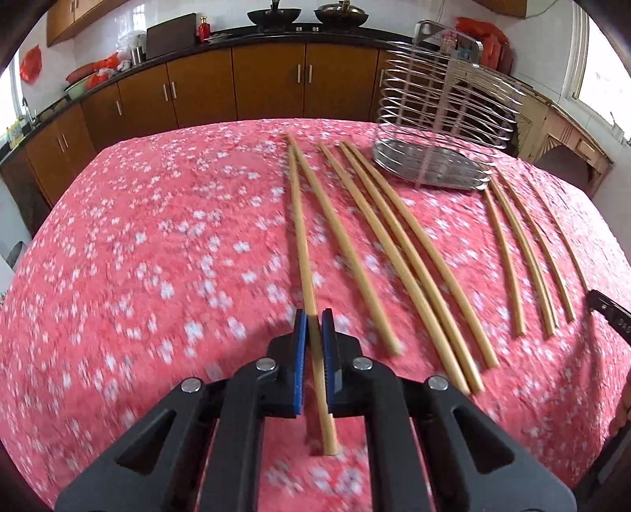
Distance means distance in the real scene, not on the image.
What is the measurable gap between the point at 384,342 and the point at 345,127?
27.9 centimetres

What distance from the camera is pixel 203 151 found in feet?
0.802

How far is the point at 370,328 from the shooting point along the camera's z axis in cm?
12.8

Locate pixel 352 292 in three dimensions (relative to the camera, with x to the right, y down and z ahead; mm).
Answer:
(22, 22, 142)

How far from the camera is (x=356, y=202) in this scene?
0.190 metres

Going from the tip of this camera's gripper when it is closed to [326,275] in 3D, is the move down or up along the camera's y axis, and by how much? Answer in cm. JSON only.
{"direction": "up", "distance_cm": 2.3}

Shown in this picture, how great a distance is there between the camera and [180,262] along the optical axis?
148mm

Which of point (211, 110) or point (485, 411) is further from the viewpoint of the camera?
point (211, 110)

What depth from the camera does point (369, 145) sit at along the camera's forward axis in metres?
0.263

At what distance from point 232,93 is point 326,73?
19.95 inches

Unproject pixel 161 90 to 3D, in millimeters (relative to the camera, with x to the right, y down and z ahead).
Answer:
(-861, -926, 919)

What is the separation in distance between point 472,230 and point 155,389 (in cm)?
26.1

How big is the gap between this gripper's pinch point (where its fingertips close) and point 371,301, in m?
0.034

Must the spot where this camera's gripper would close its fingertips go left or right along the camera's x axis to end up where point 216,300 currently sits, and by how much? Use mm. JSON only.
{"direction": "left", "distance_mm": 57}

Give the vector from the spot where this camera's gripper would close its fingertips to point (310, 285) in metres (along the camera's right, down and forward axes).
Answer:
(-0.002, -0.018, 0.011)

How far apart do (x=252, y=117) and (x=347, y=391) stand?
1.423 metres

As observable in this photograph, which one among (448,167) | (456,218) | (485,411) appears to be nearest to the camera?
(485,411)

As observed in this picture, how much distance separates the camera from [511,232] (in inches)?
7.40

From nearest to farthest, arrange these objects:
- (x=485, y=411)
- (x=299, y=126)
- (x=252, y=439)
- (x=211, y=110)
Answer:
(x=252, y=439), (x=485, y=411), (x=299, y=126), (x=211, y=110)

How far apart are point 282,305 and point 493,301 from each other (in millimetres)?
149

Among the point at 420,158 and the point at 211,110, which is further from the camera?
the point at 211,110

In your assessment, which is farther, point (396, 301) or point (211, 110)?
point (211, 110)

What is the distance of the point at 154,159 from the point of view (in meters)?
0.239

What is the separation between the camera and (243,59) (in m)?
0.888

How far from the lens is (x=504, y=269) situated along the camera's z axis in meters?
0.157

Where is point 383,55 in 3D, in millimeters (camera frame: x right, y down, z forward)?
(354, -1042, 904)

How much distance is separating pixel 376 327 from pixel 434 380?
60 millimetres
